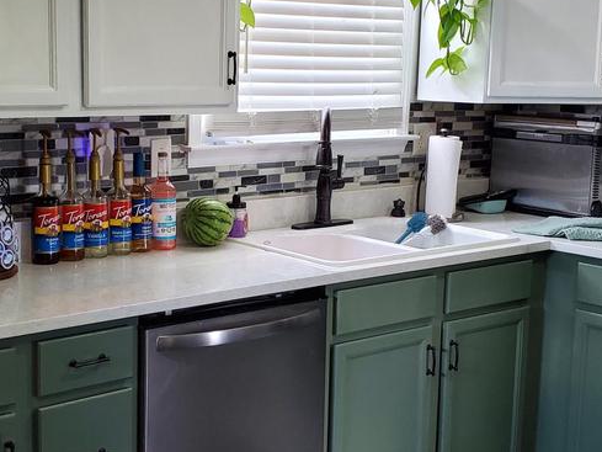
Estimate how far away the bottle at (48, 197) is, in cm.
279.6
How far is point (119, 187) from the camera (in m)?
2.93
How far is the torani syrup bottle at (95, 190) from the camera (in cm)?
289.4
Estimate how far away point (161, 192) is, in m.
2.98
